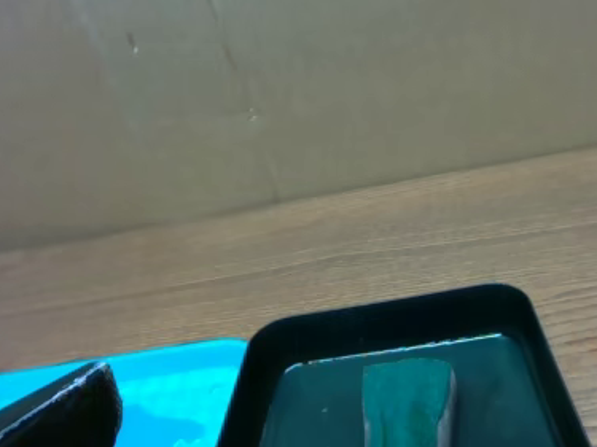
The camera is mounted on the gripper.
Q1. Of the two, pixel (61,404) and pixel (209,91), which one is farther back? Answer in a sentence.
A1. It would be pixel (209,91).

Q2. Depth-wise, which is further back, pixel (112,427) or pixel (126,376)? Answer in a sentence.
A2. I'd go with pixel (126,376).

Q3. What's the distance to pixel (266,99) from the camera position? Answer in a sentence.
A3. It's roughly 60.3 cm from the lens.

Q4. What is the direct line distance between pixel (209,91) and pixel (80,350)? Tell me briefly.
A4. About 30.4 cm apart.

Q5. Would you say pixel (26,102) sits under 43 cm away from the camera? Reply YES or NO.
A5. NO.

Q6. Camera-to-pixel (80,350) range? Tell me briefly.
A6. 49.4 cm.

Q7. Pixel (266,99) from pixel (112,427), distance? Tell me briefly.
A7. approx 53.4 cm

